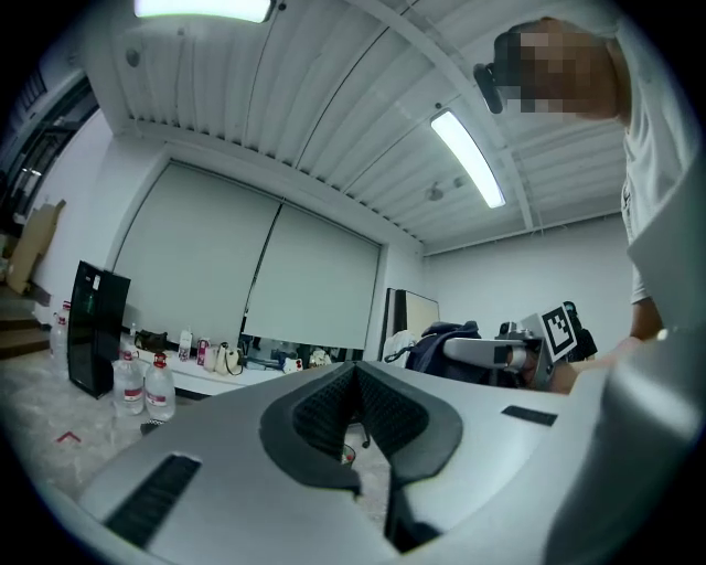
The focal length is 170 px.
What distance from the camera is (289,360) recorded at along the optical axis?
192.2 cm

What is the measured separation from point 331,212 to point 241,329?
1979mm

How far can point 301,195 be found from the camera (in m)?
2.04

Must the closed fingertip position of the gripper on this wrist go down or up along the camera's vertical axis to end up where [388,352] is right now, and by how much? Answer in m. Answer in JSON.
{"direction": "down", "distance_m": 0.813}

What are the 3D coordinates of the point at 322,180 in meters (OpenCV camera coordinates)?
(-0.442, -1.426, 2.098)

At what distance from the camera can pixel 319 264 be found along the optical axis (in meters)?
2.32

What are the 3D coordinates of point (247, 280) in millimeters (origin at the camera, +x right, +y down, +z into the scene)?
(-1291, -14, 1816)

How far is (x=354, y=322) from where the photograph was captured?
99.63 inches

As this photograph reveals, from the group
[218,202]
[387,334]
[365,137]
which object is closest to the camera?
[365,137]

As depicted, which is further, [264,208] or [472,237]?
[472,237]

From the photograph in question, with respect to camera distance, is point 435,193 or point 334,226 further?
point 334,226

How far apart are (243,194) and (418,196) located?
2.37 m

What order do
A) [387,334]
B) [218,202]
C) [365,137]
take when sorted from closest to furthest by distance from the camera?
1. [365,137]
2. [218,202]
3. [387,334]

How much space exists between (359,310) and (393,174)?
197.7 centimetres

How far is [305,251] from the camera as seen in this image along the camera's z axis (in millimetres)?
2227

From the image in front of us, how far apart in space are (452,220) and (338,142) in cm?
201.0

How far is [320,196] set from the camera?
82.98 inches

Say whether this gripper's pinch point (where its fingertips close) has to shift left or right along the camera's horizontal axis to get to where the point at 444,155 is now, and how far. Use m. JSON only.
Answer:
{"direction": "right", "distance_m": 0.930}

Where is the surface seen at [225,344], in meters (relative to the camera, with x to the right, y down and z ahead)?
(-1.436, 0.704, 1.522)

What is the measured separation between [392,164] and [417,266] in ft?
6.63

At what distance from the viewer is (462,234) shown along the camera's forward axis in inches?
102.70

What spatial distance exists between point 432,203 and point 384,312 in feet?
5.87

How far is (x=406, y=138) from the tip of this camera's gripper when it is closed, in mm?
1969

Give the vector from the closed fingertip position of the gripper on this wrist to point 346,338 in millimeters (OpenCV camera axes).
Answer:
(-118, 796, 2319)

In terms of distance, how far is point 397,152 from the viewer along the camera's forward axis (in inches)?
58.89

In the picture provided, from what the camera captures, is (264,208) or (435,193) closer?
(435,193)

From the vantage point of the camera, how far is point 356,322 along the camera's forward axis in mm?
2551
